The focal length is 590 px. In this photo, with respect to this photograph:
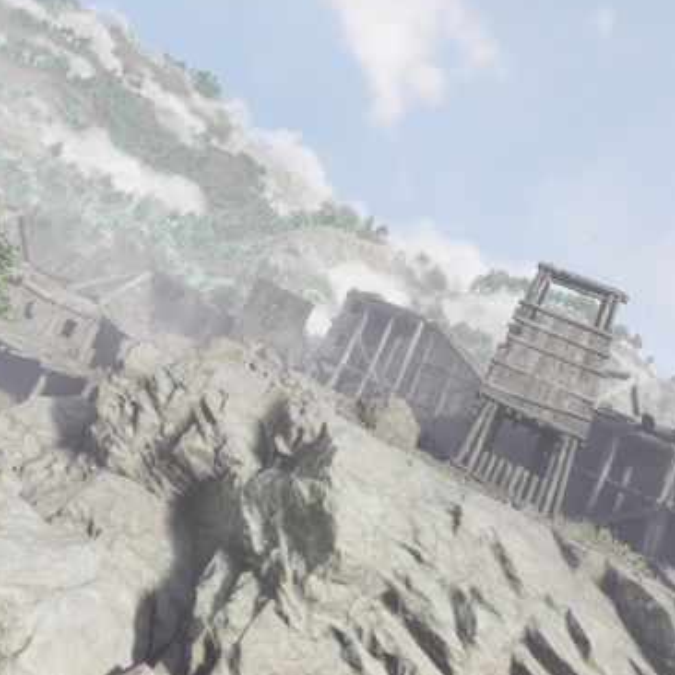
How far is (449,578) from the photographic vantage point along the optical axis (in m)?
13.0

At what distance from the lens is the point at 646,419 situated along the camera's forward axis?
984 inches

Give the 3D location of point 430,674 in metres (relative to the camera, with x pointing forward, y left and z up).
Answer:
(12.20, -1.74, -6.14)

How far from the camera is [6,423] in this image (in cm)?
1797

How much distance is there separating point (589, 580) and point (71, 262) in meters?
54.2

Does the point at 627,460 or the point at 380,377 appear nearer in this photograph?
the point at 627,460

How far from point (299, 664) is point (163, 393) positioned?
7914mm

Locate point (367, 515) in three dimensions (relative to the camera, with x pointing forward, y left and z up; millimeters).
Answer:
(13089, -636, -3594)

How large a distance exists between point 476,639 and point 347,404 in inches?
387

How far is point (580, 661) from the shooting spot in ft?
41.6

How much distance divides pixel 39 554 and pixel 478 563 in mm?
9077

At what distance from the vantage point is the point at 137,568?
46.3 ft

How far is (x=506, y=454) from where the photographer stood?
31169 mm

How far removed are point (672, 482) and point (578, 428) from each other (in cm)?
634

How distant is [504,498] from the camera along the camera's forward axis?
17.5 metres

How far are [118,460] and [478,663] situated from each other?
384 inches

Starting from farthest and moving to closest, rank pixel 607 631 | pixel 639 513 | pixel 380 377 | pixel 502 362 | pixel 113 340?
1. pixel 380 377
2. pixel 113 340
3. pixel 639 513
4. pixel 502 362
5. pixel 607 631

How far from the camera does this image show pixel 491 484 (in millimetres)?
20972

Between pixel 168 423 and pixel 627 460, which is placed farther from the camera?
pixel 627 460

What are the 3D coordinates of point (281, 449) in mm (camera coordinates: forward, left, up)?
(15201, 1390, -2633)

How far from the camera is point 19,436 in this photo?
57.9ft

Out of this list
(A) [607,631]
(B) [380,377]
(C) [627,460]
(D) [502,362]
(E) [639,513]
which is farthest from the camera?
(B) [380,377]
